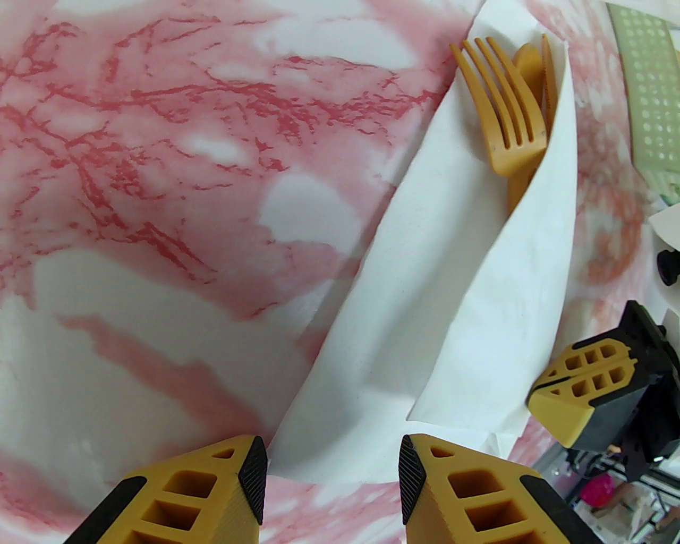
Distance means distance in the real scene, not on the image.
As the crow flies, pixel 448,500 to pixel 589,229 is 21.2 centimetres.
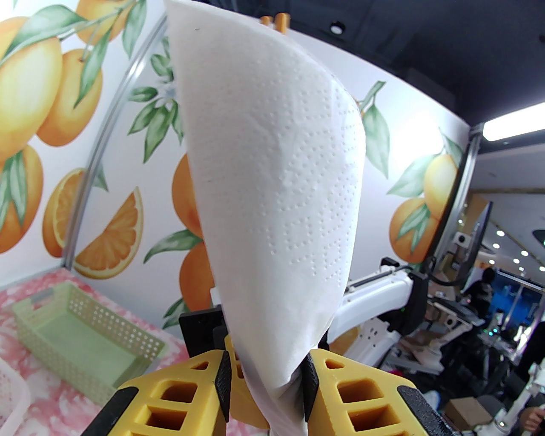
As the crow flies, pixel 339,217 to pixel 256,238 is 2.1 centimetres.
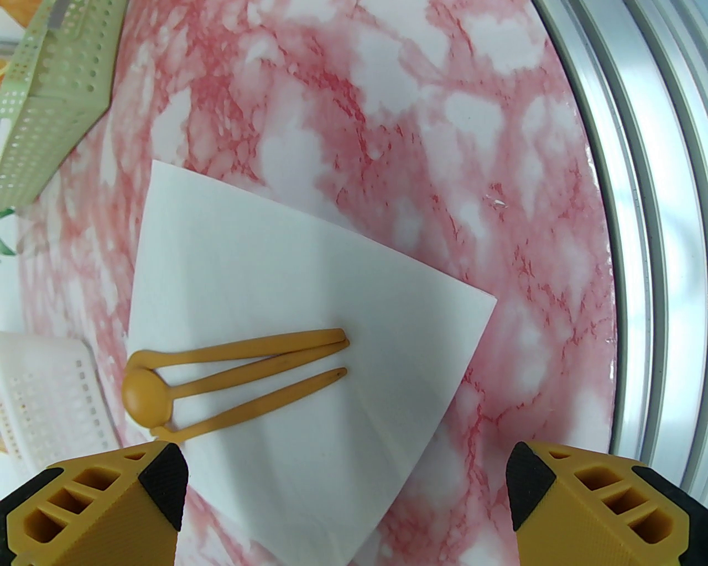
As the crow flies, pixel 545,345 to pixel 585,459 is 5.0 centimetres.
